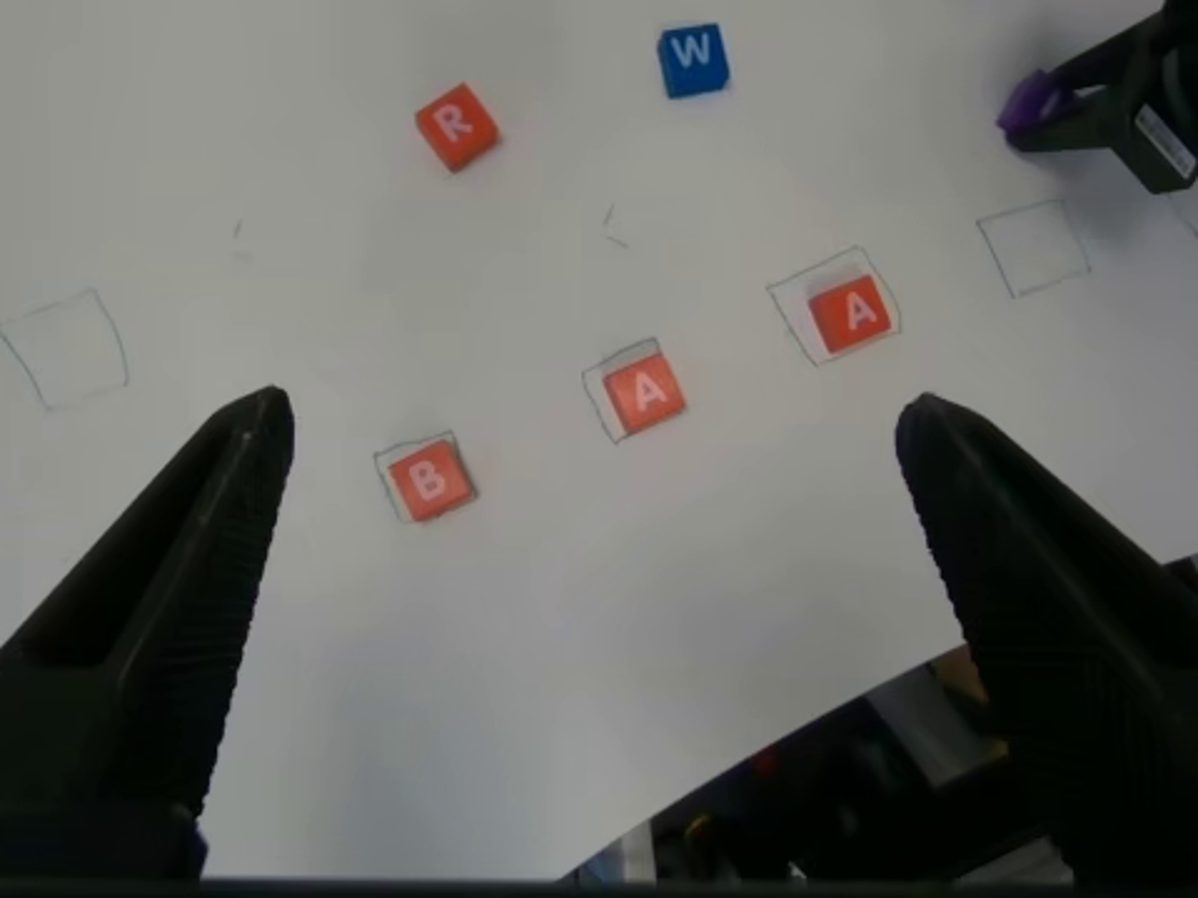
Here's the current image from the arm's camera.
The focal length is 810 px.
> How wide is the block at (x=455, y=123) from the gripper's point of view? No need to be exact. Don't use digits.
Twenty-nine millimetres.
